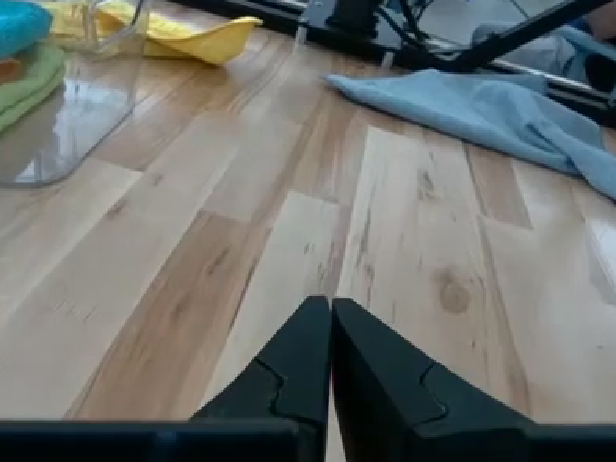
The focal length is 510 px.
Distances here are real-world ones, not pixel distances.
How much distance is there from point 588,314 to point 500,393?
107mm

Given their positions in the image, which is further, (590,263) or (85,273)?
(590,263)

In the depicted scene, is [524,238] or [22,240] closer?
[22,240]

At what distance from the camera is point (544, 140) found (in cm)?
48.8

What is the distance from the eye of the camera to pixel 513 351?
26.6 centimetres

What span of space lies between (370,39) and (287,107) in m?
0.219

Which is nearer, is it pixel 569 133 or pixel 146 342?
pixel 146 342

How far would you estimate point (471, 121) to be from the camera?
487mm

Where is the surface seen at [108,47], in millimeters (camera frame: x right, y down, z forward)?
(-118, -109, 297)

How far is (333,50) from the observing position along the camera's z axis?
2.028ft

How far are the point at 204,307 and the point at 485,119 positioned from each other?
378 millimetres

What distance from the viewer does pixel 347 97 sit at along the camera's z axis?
50.7cm

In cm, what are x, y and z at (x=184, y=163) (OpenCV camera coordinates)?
(-8.3, -4.5, 33.6)

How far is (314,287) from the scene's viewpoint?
0.883 feet

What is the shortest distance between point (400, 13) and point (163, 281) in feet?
1.824

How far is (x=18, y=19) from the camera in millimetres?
320

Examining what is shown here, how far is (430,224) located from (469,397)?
292mm

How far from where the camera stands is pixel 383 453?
6.8 cm

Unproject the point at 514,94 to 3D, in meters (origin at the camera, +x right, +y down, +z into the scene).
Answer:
(0.213, -0.140, 0.528)

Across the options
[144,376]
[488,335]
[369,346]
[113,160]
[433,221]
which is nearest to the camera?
[369,346]

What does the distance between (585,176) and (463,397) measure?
1.529 feet

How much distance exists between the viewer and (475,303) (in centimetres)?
29.2

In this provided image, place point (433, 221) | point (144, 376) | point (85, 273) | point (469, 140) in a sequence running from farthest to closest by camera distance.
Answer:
1. point (469, 140)
2. point (433, 221)
3. point (85, 273)
4. point (144, 376)
